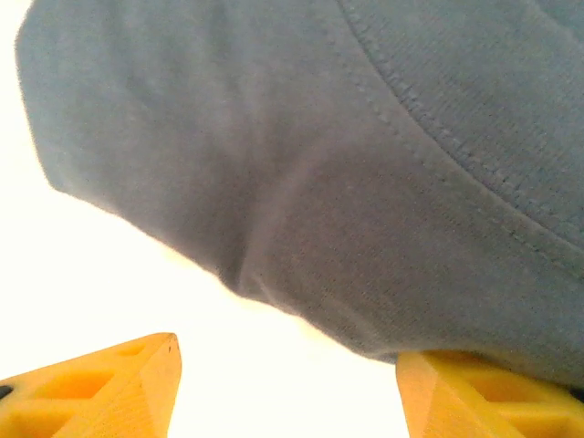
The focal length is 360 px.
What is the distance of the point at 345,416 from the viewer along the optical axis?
12.2 centimetres

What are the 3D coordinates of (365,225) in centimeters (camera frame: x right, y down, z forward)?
(1.6, 0.1, 7.0)

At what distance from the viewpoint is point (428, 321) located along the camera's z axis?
6.8cm

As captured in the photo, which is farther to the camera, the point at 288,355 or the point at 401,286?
the point at 288,355

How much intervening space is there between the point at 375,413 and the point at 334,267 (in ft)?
0.24

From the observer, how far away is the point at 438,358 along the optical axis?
77 mm

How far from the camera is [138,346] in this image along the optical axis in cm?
8.3

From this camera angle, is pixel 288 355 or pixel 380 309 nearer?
pixel 380 309

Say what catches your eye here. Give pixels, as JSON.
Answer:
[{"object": "t-shirt", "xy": [310, 164]}]

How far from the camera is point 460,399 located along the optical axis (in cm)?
6.2

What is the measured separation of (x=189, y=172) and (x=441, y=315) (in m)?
0.07

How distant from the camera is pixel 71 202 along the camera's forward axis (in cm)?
13.8

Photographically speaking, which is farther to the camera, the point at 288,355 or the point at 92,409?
the point at 288,355

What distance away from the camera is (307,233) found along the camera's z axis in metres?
0.08

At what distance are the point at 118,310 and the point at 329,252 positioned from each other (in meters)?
0.10

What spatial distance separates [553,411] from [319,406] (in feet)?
0.26

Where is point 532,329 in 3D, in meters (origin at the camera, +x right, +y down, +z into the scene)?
(0.042, 0.018, 0.060)

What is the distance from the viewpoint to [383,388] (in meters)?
0.12
